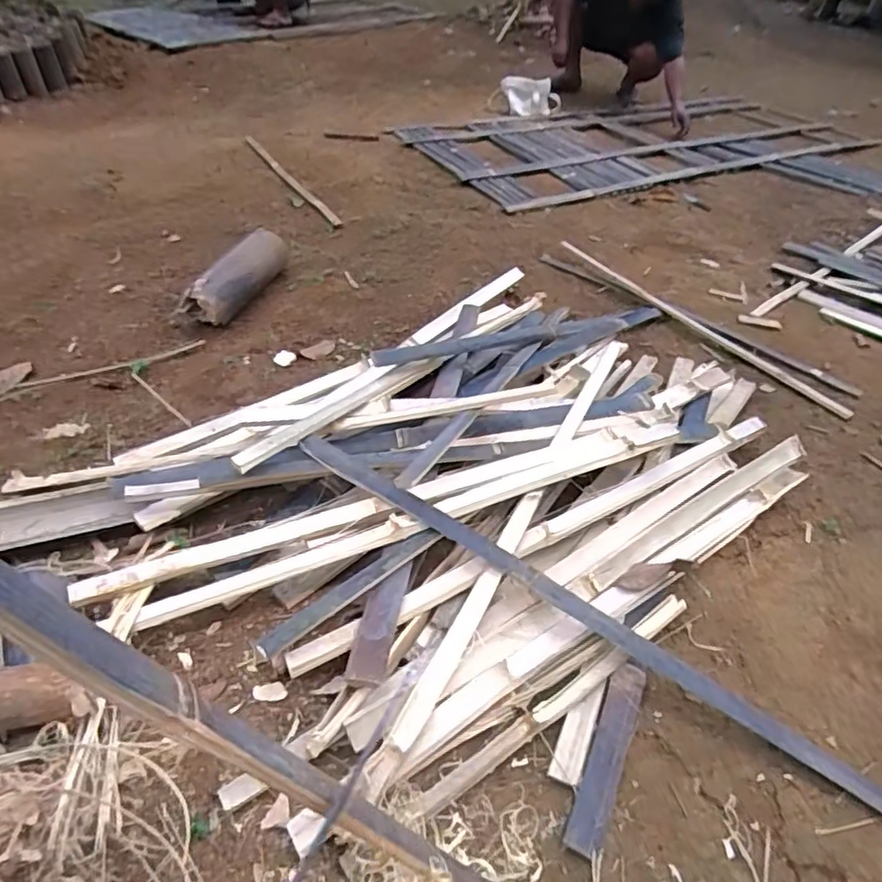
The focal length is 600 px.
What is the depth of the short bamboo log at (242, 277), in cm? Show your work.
Opposite edges: (198, 319), (283, 240)
Actual size ≈ 26.7 cm
Size in pixels = √((283 - 198)² + (319 - 240)²) = 116 px
Depth = focal length · actual size / size in pixels = 600 · 26.7 / 116 = 138.1 cm
